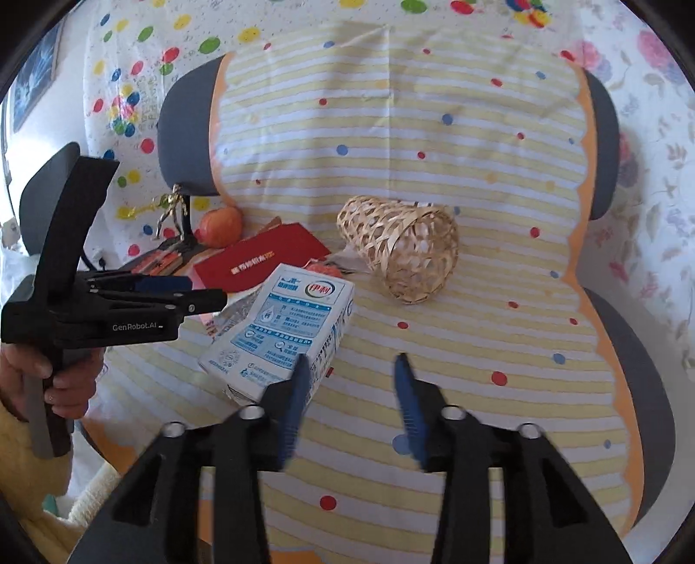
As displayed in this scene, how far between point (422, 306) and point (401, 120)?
0.221m

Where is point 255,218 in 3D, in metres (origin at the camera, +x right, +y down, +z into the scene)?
(-0.157, -0.128, 0.411)

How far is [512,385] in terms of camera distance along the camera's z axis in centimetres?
18.0

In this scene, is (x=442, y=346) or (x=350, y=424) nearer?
(x=350, y=424)

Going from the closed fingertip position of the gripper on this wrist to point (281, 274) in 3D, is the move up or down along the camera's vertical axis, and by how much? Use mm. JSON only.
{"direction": "up", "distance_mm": 53}

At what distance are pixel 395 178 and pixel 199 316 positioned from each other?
0.280 metres

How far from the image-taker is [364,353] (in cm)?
20.8

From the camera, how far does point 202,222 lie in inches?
14.81

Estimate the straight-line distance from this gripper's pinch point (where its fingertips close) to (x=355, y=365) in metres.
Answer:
0.071

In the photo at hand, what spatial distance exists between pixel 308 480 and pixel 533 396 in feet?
0.585

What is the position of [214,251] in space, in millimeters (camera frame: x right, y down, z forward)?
(-220, -72, 391)

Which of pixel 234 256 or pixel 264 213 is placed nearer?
pixel 234 256

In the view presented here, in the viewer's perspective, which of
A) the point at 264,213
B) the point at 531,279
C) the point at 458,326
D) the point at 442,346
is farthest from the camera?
the point at 264,213

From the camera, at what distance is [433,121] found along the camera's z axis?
26.3cm

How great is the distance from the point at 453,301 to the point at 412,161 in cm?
17.6

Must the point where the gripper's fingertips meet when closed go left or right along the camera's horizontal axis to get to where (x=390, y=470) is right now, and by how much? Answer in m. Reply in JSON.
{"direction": "right", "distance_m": 0.023}

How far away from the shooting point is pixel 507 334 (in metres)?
0.227

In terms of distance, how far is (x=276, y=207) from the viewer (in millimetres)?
381

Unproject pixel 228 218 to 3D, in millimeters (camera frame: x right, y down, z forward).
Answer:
(-192, -121, 380)

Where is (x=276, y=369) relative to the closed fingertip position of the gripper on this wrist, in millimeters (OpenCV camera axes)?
(-43, 6, 16)

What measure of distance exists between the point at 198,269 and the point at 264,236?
0.289 ft

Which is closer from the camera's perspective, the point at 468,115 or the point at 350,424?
the point at 350,424

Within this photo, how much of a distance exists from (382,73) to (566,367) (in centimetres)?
38.3

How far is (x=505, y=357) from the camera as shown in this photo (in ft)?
0.669

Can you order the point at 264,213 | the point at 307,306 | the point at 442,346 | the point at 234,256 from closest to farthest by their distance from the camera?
the point at 307,306, the point at 442,346, the point at 234,256, the point at 264,213

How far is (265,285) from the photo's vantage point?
0.196 m

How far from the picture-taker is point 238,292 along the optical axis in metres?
0.244
